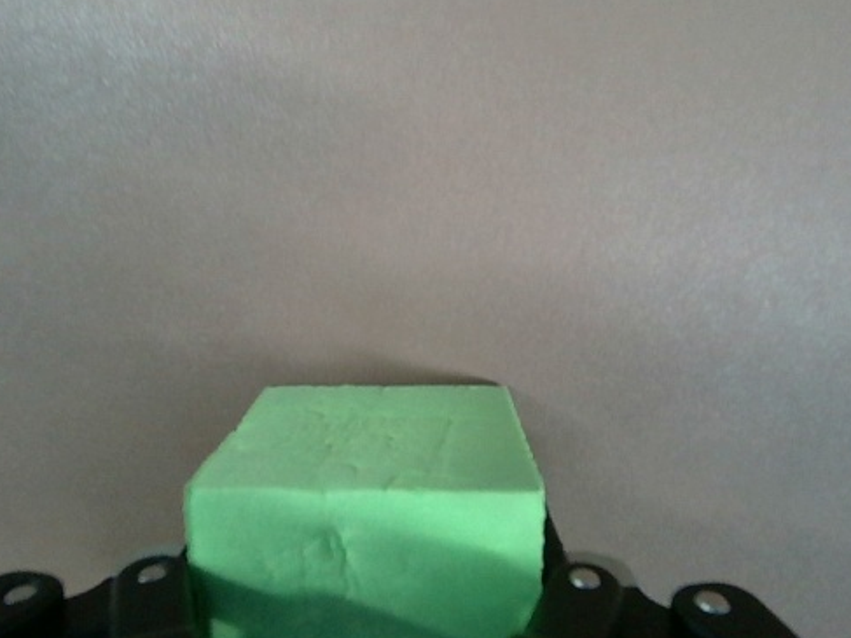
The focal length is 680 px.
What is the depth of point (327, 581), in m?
0.108
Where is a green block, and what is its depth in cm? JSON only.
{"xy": [366, 520], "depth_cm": 10.7}
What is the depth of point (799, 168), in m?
0.161
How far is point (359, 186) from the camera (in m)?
0.163
